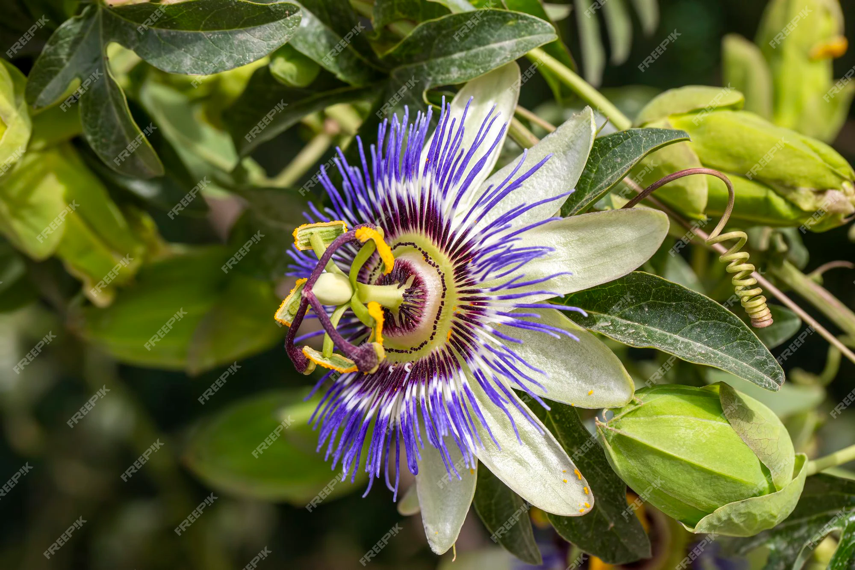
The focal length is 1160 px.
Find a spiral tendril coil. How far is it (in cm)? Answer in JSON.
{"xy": [731, 255], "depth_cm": 19.2}
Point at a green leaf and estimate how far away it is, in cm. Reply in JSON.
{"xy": [676, 326], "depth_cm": 18.5}
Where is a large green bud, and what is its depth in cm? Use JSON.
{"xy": [706, 457], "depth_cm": 18.5}
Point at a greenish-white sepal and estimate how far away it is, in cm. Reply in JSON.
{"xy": [589, 249], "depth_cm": 18.7}
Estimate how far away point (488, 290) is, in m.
0.196
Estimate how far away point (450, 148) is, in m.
0.200
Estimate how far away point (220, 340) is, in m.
0.265
